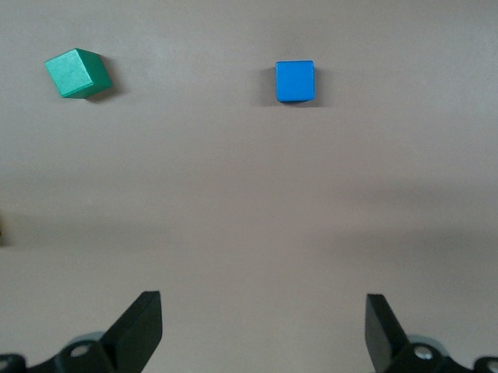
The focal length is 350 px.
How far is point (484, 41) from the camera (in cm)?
48.9
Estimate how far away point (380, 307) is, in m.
0.13
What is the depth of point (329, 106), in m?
0.51
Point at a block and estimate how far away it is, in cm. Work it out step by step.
Position in the image: (78, 74)
Edges: (55, 84), (102, 62)
Span in pixels = sqrt((102 - 55)^2 + (84 - 62)^2) = 52 px
Physical span: about 6.7 cm
Distance = focal length * physical span / span in pixels = 350 * 6.7 / 52 = 45.1 cm
